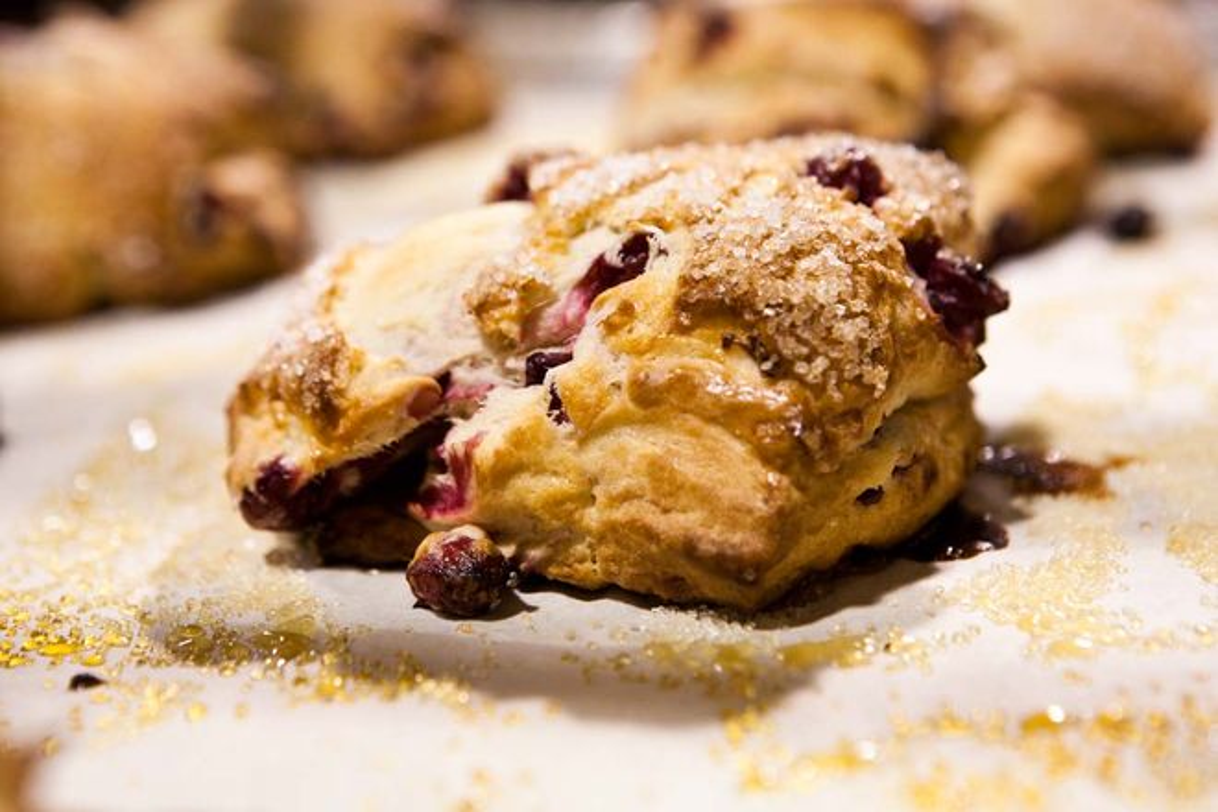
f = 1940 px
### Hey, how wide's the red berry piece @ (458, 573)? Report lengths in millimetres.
11

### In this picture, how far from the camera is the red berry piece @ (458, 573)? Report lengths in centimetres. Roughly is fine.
22

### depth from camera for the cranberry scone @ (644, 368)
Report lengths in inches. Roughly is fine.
9

